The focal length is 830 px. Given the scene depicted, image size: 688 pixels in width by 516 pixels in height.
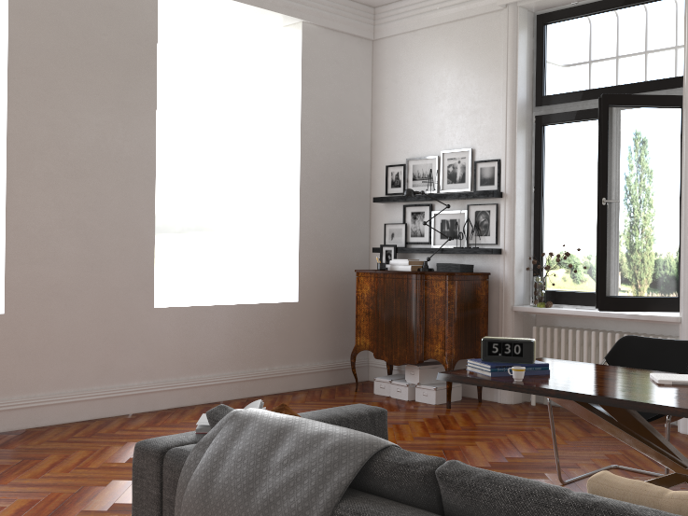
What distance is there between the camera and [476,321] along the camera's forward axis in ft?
24.8

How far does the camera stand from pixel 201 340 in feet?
24.2

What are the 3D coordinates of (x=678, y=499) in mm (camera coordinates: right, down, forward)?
(813, 588, 2019)

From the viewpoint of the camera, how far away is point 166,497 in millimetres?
2982

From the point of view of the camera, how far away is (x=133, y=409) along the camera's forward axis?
6.90 metres

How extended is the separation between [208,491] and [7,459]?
3.17 m

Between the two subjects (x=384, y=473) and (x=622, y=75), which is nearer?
(x=384, y=473)

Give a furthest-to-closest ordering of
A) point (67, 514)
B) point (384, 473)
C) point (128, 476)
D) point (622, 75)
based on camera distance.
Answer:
point (622, 75), point (128, 476), point (67, 514), point (384, 473)

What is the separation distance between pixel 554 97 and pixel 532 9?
860 mm

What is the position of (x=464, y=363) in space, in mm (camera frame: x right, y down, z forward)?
(1162, 1018, 7993)

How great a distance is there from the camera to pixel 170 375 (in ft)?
23.5

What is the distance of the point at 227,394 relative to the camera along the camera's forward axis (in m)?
7.58

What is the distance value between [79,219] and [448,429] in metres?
3.35

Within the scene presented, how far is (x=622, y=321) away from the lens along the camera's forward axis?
23.8 ft

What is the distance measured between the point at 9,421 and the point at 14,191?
1.72 meters

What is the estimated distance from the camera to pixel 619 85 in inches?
281

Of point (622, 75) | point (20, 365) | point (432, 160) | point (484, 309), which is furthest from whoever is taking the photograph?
point (432, 160)

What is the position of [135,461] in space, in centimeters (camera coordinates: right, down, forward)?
(-79, 77, 312)

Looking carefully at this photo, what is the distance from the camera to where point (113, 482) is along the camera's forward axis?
15.9ft

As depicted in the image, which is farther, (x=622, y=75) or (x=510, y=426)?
(x=622, y=75)

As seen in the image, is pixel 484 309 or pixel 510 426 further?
pixel 484 309

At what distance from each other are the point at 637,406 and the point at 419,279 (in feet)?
13.3

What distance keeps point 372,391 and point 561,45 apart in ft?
12.3
